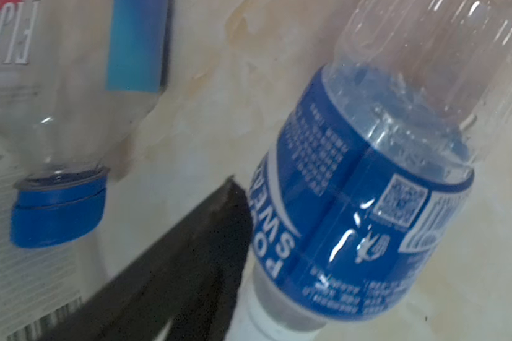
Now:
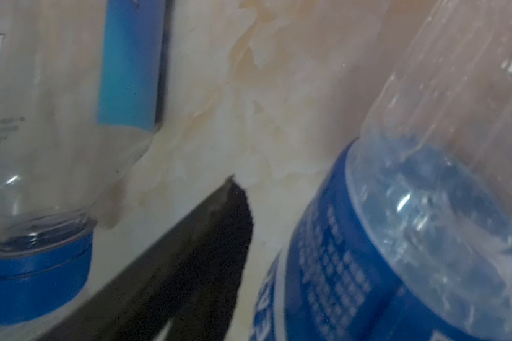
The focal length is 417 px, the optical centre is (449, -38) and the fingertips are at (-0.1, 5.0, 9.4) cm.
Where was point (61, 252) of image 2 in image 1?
[81, 190]
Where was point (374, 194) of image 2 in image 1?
[346, 91]
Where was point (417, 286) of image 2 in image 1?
[380, 146]
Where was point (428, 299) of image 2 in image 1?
[389, 153]
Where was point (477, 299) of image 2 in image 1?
[423, 153]
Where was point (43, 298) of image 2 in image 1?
[67, 227]
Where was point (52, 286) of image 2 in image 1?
[74, 217]
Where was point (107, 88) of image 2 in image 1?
[116, 56]
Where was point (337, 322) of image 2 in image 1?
[322, 177]
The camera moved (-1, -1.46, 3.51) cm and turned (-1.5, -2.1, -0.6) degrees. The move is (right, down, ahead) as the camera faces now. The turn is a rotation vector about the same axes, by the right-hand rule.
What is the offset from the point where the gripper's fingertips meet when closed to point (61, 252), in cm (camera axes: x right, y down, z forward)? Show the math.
Same point in image 1: (81, 190)
Lens distortion: small
Corrected for the turn = (81, 190) rotated by (1.5, 2.1, 0.6) degrees = (110, 166)
Disparity in y = 166 - 252 = -86 px
Pixels from centre = 166 - (-38) = 204 px
Depth = (focal length · move down - pixels from centre · move ahead) / disparity = (417 · (-1.46) - 204 · 3.51) / (-86) = (-608.82 - 716.04) / (-86) = -1324.86 / (-86) = 15.4 cm
Right of the camera ≈ -14.4 cm
Down from the camera ≈ 10.1 cm
From the fingertips = (right, down, depth) - fingertips = (-14.4, 10.1, 15.4) - (-0.1, 5.0, 9.4) = (-14.3, 5.1, 6.0) cm
Between the fingers? no
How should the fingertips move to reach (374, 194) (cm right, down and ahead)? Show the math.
Same point in image 1: (346, 91)
Lens distortion: small
Corrected for the turn = (346, 91) rotated by (1.5, 2.1, 0.6) degrees = (362, 77)
Disparity in y = 77 - 194 = -117 px
Pixels from centre = 77 - (-38) = 115 px
Depth = (focal length · move down - pixels from centre · move ahead) / disparity = (417 · (-1.46) - 115 · 3.51) / (-117) = (-608.82 - 403.65) / (-117) = -1012.47 / (-117) = 8.7 cm
Right of the camera ≈ -1.6 cm
Down from the camera ≈ 4.5 cm
From the fingertips = (right, down, depth) - fingertips = (-1.6, 4.5, 8.7) - (-0.1, 5.0, 9.4) = (-1.5, -0.5, -0.7) cm
Between the fingers? yes
